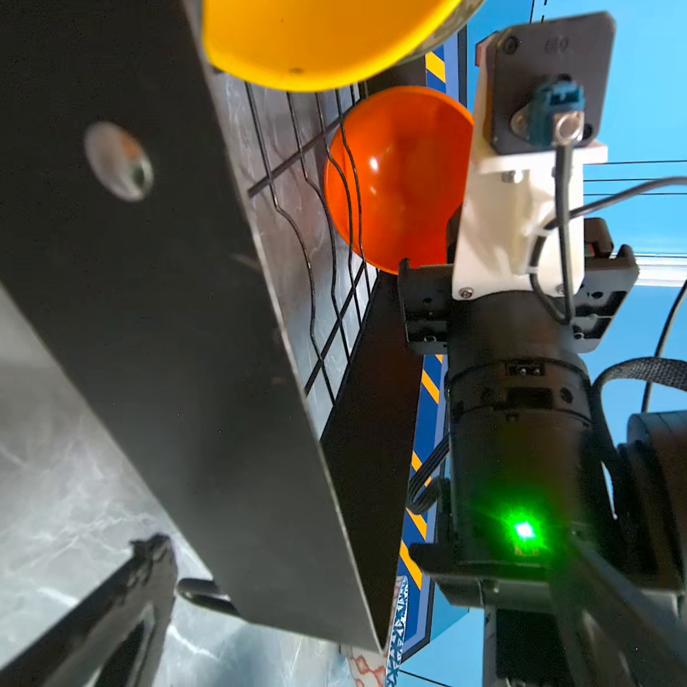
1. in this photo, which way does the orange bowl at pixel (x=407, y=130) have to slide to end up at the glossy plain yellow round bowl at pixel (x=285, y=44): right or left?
left
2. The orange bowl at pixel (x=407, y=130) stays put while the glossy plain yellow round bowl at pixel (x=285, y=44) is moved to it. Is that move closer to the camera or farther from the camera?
farther
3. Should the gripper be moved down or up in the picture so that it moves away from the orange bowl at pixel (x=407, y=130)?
down
